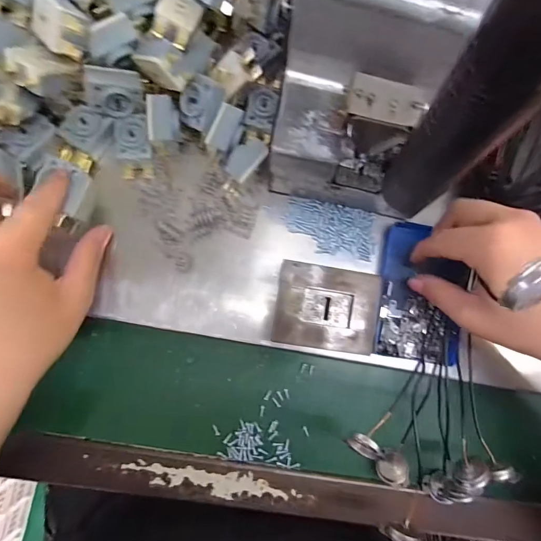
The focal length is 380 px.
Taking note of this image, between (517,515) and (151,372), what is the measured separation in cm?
36.4

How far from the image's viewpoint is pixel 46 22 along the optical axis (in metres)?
0.279

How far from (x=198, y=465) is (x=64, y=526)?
0.198 meters

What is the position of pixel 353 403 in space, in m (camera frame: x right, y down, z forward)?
(0.074, 0.119, 0.320)

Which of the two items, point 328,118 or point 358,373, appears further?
point 358,373

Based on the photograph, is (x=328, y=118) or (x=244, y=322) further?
(x=244, y=322)

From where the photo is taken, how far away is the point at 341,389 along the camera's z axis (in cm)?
32.4

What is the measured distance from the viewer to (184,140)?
33.7cm

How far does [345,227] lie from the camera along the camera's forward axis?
323 millimetres

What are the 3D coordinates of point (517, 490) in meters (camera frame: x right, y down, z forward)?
(0.244, 0.217, 0.331)

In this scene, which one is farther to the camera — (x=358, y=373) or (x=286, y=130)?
(x=358, y=373)

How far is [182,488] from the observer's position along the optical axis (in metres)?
0.313

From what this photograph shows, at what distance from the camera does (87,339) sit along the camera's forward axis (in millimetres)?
330

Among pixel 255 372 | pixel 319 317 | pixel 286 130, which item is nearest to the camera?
pixel 286 130

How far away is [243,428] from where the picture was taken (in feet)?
1.052

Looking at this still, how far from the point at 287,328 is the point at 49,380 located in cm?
20.1

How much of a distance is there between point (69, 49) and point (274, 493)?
360 millimetres

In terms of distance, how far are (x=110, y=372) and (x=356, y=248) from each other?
0.763 feet

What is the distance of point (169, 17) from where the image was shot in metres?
0.299

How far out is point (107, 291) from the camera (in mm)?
319

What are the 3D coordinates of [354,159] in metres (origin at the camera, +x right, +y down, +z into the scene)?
(0.056, -0.072, 0.254)

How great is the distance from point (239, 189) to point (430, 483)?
30.7 cm

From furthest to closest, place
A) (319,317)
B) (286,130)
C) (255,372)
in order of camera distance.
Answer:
1. (255,372)
2. (319,317)
3. (286,130)
